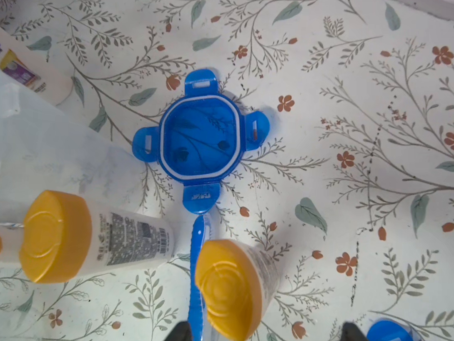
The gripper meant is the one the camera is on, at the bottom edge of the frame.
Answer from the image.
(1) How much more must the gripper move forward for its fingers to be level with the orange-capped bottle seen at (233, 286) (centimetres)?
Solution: 2.3 cm.
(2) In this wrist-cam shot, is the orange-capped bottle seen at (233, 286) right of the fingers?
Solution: No.
